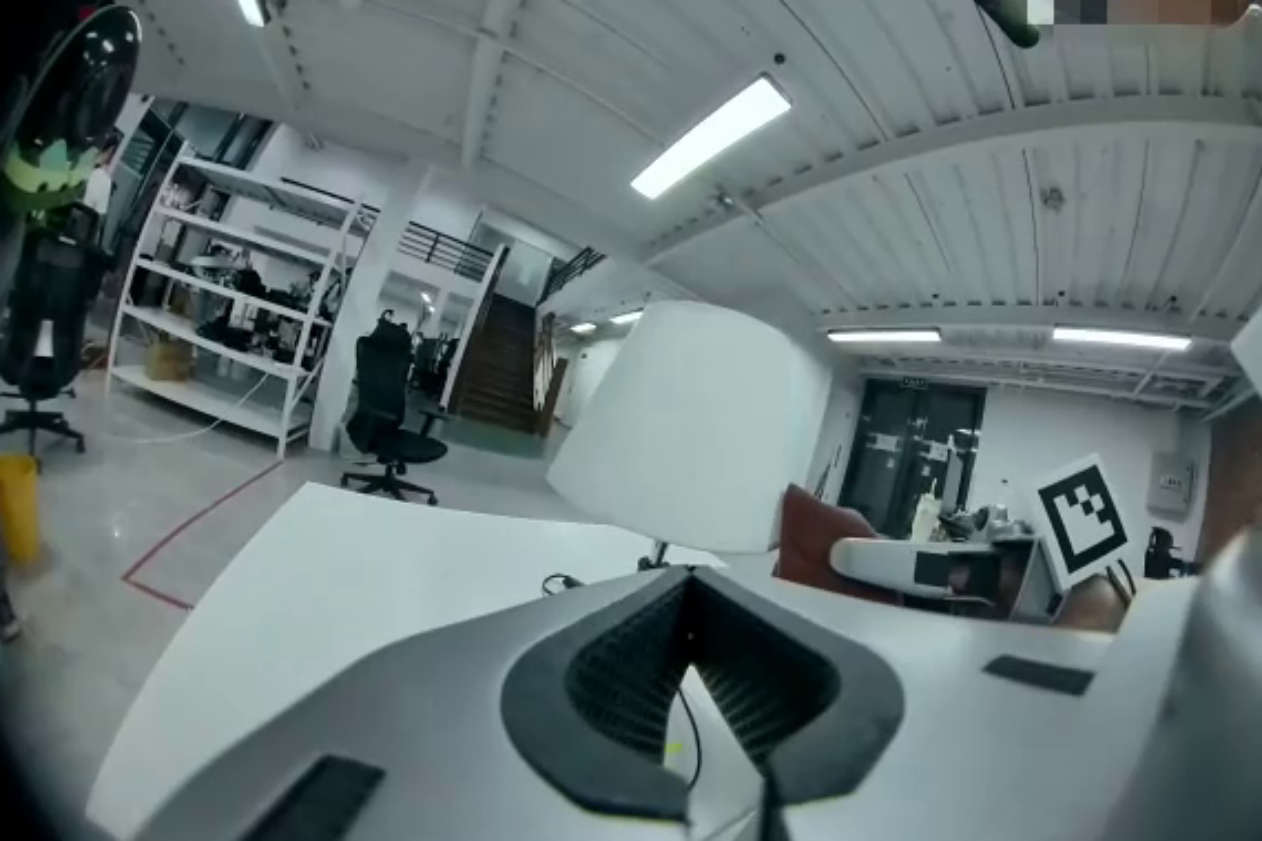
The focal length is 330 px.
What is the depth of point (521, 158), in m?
2.370
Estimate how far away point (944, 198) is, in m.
1.623
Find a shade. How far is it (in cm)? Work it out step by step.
Pixel: (689, 445)
Edge pixels: (645, 534), (755, 322)
Apparent size = sqrt((755 - 645)^2 + (534 - 322)^2) = 239 px
True size: about 17.3 cm
Depth = focal length * true size / apparent size = 330 * 17.3 / 239 = 23.9 cm
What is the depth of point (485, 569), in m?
0.429
